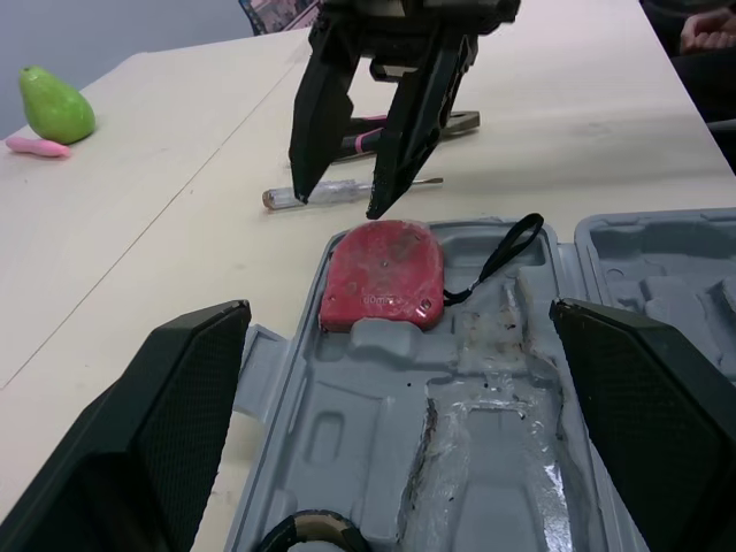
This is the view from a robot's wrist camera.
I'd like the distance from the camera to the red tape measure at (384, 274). Estimated at 22.3 cm.
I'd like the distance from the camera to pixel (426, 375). Estimated at 19.5 cm.
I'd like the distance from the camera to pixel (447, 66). Estimated at 16.3 cm.
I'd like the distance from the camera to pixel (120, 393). Estimated at 6.3 cm.
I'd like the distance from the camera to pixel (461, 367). Estimated at 19.5 cm.
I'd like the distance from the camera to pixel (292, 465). Estimated at 17.9 cm.
